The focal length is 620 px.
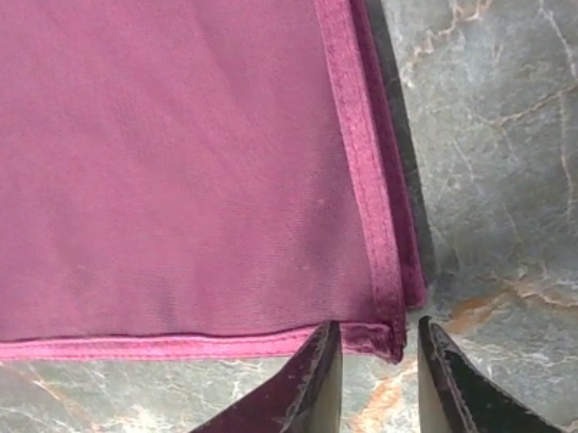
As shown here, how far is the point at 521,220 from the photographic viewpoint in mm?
132

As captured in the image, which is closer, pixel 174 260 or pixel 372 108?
pixel 372 108

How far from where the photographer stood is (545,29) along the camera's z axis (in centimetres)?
11.7

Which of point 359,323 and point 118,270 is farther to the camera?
point 118,270

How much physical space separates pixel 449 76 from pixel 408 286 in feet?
0.161

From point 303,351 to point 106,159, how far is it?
87 millimetres

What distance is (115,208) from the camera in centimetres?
18.4

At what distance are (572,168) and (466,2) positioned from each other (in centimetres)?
4.0

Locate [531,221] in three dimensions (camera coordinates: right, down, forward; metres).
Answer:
(0.053, 0.001, 0.131)

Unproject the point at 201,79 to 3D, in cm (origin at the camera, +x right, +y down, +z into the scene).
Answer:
(-2.0, -3.2, 15.6)

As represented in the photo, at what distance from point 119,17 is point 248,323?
0.277 feet

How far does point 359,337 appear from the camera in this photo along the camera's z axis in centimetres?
15.5

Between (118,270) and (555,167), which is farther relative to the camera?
(118,270)

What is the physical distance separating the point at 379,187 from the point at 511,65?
0.122 ft

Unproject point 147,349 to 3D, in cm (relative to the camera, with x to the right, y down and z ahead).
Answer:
(-4.3, 4.1, 19.6)

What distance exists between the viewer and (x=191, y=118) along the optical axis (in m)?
0.161

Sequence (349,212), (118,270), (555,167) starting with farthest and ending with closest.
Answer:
(118,270) > (349,212) > (555,167)

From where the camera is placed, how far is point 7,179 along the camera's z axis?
0.653 ft

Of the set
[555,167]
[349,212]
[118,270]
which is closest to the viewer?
[555,167]

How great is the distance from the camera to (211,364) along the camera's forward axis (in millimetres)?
193

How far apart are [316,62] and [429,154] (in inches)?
1.26

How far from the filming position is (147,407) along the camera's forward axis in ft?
0.703

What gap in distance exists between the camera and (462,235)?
0.140m
